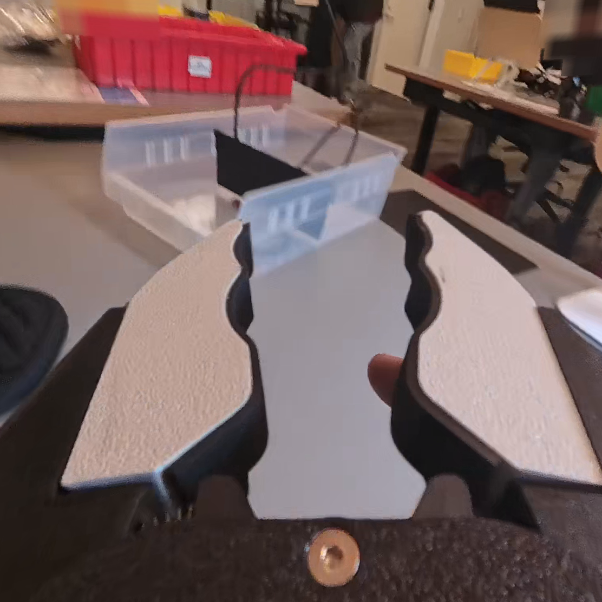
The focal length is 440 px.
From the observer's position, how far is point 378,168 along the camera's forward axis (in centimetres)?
50.6

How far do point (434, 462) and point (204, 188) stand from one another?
0.563 metres

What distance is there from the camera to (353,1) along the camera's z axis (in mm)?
3184

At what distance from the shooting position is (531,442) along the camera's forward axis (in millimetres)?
66

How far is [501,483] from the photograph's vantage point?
0.064 metres

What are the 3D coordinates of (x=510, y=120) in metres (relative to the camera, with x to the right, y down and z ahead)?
(0.907, -0.783, 1.728)

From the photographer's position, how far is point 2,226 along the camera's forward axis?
46.5 cm

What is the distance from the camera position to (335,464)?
29.3cm

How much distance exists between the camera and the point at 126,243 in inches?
18.37

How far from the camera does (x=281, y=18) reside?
3693 mm

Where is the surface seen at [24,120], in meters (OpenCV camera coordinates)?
(-0.394, -0.265, 0.633)

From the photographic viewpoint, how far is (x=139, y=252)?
1.496 ft

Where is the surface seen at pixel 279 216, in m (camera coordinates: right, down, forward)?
(-0.019, -0.084, 0.410)
